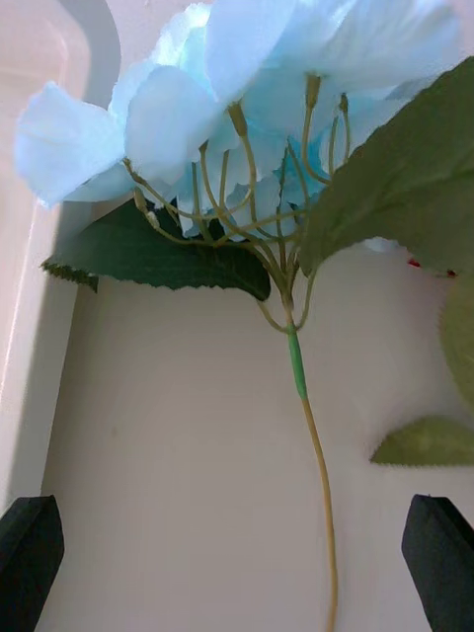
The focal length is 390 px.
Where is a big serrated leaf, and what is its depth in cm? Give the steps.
Location: (434, 439)
Opposite edges: (422, 418), (422, 465)
Size in the image = 465 - 418 = 47 px
True size ≈ 2.3 cm
Depth = focal length * true size / size in the image = 390 * 2.3 / 47 = 19.1 cm
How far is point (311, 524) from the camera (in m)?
0.198
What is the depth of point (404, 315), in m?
0.192
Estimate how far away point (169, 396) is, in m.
0.201
